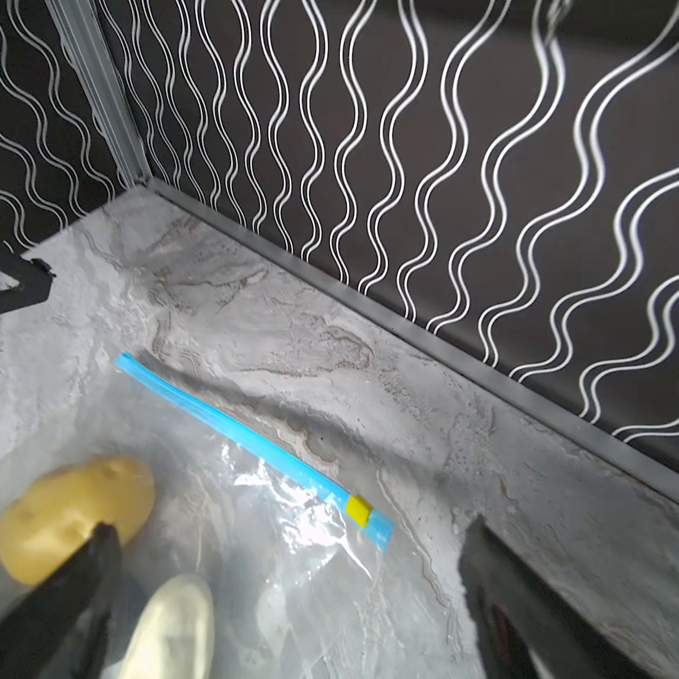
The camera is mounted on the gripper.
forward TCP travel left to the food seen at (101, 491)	0.11m
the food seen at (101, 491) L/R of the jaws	left
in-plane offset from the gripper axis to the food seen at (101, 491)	left by 0.12m / down by 0.11m
